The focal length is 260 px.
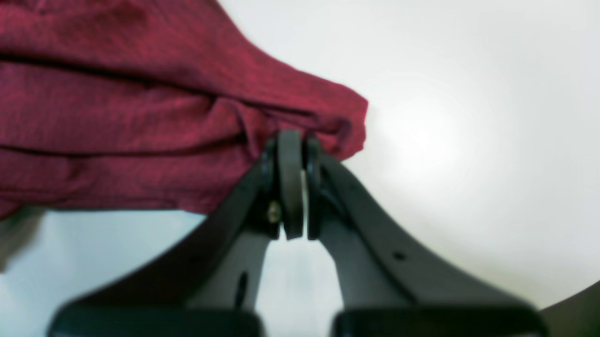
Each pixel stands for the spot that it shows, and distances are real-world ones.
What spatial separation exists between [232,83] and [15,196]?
0.111m

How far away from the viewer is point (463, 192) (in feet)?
0.469

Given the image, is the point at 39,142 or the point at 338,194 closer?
the point at 338,194

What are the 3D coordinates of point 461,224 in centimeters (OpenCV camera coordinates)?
(9.1, 3.1, 14.4)

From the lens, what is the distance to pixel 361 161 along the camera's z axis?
0.455 ft

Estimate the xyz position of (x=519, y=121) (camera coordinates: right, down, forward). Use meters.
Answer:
(0.122, -0.026, 0.142)

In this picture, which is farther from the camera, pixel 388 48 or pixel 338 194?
pixel 388 48

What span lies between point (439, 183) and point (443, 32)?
81 mm

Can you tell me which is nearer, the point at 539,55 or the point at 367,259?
the point at 367,259

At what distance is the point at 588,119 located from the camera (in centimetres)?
14.4

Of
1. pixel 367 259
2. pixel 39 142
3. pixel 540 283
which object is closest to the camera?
pixel 367 259

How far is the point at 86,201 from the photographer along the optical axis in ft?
0.396

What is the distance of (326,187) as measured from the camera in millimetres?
87

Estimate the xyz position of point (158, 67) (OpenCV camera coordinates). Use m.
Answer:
(-0.061, -0.044, 0.110)

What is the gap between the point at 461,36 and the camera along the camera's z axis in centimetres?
13.7

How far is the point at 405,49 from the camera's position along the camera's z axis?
136 mm

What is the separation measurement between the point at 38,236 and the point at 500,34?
0.269m

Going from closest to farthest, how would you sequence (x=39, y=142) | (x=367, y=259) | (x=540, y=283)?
(x=367, y=259)
(x=39, y=142)
(x=540, y=283)

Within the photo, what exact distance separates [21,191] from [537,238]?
10.54 inches

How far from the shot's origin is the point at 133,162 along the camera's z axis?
0.388 ft

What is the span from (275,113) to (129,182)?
0.246 ft

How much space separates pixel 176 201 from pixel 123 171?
2.7cm

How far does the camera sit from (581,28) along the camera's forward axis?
0.140 metres
